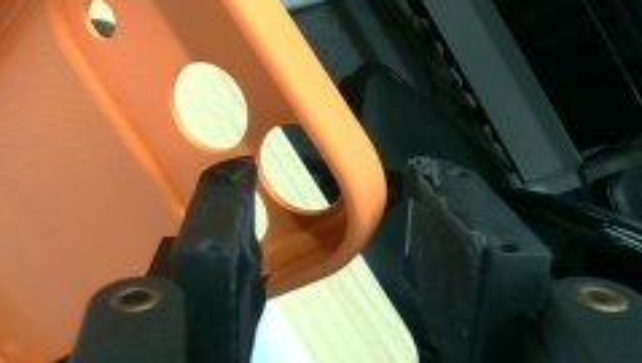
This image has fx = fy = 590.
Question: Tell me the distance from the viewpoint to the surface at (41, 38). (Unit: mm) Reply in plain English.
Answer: Relative to the camera, the surface at (41, 38) sits at a depth of 93 millimeters.

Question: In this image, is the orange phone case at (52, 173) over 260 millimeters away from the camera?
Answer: No

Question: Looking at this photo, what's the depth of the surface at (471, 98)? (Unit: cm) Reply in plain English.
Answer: The distance between the lens and the surface at (471, 98) is 193.2 centimeters.

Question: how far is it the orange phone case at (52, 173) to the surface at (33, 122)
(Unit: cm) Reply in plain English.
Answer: As the crow flies, the orange phone case at (52, 173) to the surface at (33, 122) is 1.2 centimeters.

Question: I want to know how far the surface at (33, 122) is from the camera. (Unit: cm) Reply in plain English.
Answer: The distance from the camera to the surface at (33, 122) is 10.8 centimeters.

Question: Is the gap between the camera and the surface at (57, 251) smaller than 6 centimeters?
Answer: No

